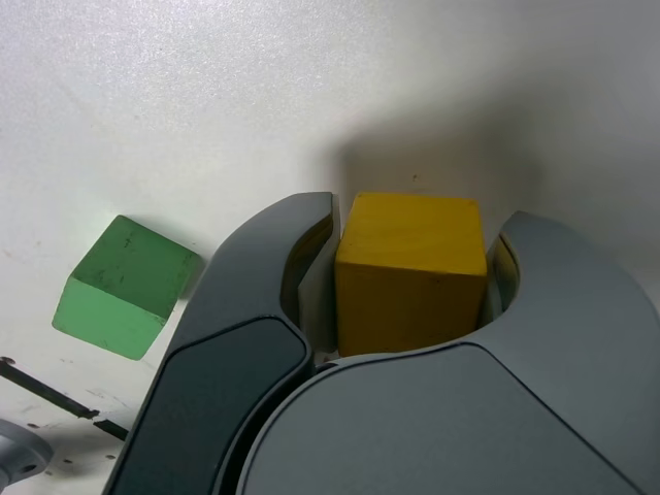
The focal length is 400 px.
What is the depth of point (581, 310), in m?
0.07
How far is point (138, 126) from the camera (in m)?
0.15
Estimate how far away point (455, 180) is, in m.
0.15
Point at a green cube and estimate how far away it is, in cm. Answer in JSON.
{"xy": [120, 296], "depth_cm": 15.7}
